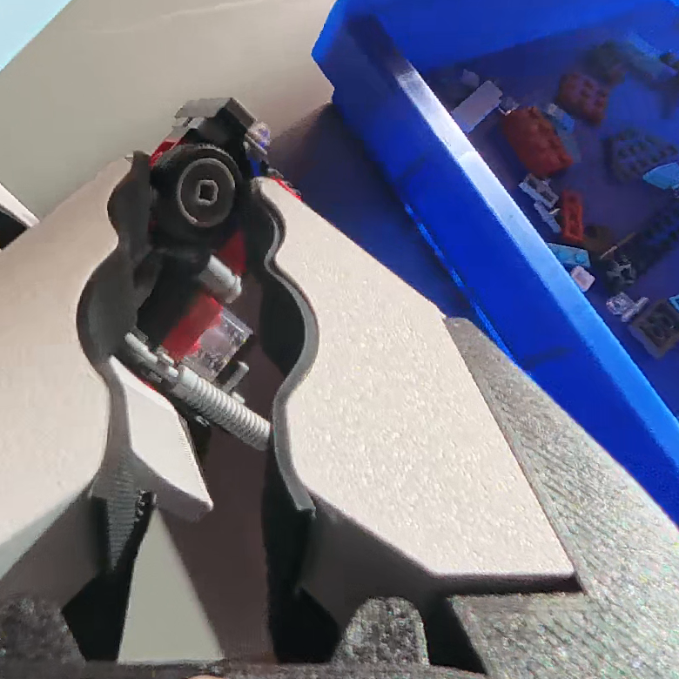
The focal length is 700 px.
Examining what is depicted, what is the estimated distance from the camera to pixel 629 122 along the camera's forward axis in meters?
0.370

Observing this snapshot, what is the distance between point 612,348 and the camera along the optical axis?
9.20 inches

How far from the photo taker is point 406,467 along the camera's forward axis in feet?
0.263

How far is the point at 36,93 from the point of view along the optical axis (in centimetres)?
23.4

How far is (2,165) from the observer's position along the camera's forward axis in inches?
8.61

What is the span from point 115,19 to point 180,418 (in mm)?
187

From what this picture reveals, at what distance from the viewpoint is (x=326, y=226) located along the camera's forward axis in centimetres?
11.5

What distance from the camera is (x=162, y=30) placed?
0.269 metres

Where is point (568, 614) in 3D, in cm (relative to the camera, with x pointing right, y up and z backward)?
(1.9, -2.3, -7.1)

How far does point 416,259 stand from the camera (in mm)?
284

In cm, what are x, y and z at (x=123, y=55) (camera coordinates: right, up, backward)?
(-8.6, 11.4, -25.6)
